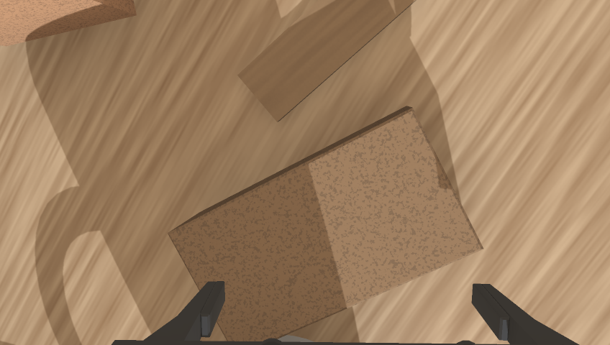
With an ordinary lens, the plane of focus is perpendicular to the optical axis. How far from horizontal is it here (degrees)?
12 degrees
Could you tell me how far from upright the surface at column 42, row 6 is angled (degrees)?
0 degrees
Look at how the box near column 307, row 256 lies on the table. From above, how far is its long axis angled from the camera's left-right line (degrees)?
28 degrees
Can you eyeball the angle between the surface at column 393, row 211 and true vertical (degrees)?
90 degrees
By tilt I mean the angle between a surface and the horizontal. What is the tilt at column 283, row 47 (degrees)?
0 degrees
